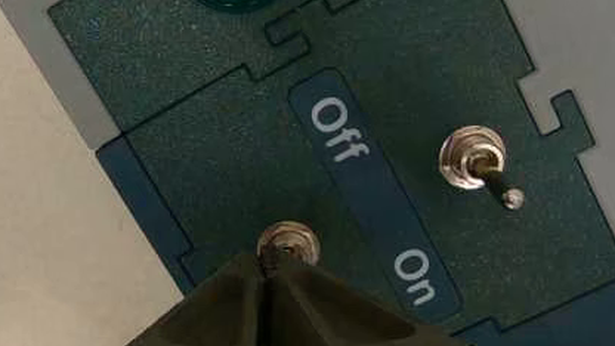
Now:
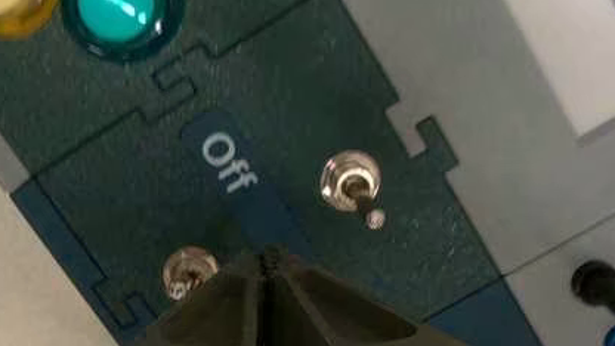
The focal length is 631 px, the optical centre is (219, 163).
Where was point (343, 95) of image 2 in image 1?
[474, 61]
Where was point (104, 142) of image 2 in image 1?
[203, 100]
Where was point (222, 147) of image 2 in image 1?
[333, 112]
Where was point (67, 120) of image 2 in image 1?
[165, 74]
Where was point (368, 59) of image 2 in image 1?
[506, 23]
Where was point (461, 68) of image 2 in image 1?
[610, 38]
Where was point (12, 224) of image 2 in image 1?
[72, 190]
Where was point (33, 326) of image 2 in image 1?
[87, 298]
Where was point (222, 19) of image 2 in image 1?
out of view
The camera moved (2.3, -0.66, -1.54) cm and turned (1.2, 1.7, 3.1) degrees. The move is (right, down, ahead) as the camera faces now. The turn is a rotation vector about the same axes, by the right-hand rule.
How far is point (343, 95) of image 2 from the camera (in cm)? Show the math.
In image 1: (474, 61)
Lens distortion: small
Without the rotation = (474, 61) rotated by (-1.2, -1.7, -3.1) degrees = (446, 63)
Parallax in x = 446 - 343 = 103 px
Pixels from centre = 446 - 219 = 227 px
Depth = (focal length · move right - pixels from centre · move ahead) / parallax = (631 · 2.3 - 227 · (-1.54)) / 103 = (1451.3 - (-349.58)) / 103 = 1800.88 / 103 = 17.5 cm
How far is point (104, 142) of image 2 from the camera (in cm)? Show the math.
In image 1: (203, 100)
Lens distortion: small
Without the rotation = (203, 100) rotated by (-1.2, -1.7, -3.1) degrees = (181, 115)
Parallax in x = 181 - 104 = 77 px
Pixels from centre = 181 - 219 = -38 px
Depth = (focal length · move right - pixels from centre · move ahead) / parallax = (631 · 2.3 - (-38) · (-1.54)) / 77 = (1451.3 - 58.52) / 77 = 1392.78 / 77 = 18.1 cm
